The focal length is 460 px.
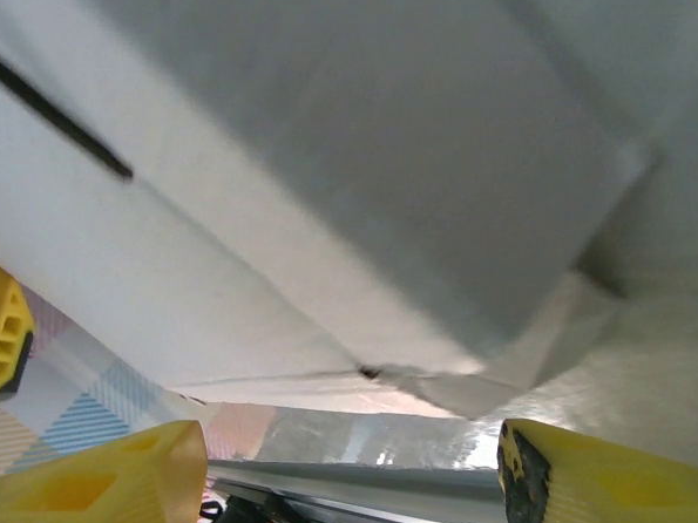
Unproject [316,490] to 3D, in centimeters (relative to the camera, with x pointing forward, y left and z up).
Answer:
(27.5, 2.0, -13.9)

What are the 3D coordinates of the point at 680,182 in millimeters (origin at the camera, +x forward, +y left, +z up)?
(51, -36, 9)

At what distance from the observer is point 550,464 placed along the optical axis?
71 millimetres

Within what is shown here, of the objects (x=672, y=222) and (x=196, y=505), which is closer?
(x=672, y=222)

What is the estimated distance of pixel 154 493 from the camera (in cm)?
7.0

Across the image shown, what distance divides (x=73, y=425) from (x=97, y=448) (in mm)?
705

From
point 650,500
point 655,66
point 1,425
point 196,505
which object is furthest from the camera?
point 1,425

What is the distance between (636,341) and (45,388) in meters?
0.772

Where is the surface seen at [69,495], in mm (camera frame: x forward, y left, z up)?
(70, 44, -37)

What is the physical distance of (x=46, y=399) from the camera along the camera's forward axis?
645 mm

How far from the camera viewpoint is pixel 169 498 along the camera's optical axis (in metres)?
0.076

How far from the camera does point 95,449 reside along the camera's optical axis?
0.076 metres

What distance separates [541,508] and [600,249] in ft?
0.142

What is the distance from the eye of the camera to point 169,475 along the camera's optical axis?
76 millimetres

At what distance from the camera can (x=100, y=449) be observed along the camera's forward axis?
0.250ft

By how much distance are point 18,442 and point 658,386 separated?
2.528 ft

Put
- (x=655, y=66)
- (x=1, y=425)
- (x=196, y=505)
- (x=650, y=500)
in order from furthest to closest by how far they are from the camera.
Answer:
(x=1, y=425)
(x=196, y=505)
(x=650, y=500)
(x=655, y=66)

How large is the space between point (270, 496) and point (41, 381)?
1.541 feet

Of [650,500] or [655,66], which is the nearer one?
[655,66]

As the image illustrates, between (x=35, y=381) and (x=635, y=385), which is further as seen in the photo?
(x=35, y=381)

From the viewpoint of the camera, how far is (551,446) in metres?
0.076

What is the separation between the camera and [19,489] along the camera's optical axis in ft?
0.211
